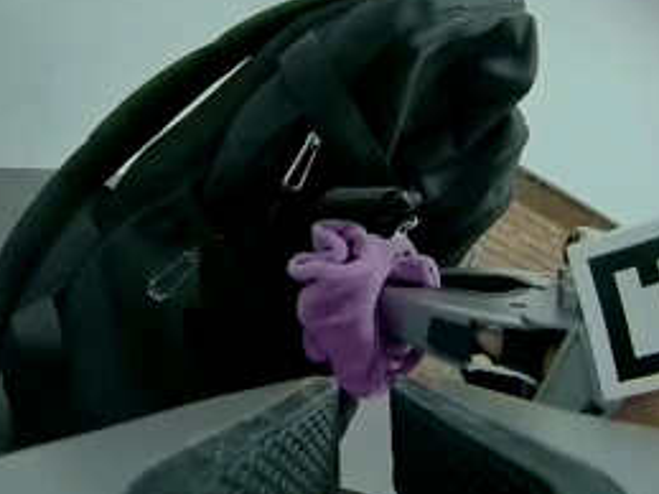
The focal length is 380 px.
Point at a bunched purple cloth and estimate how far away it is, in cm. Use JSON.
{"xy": [354, 294], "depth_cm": 19.1}
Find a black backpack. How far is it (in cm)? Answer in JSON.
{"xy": [268, 189], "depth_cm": 19.2}
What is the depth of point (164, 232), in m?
0.190
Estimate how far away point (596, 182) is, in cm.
175.9
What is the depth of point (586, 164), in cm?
175.3
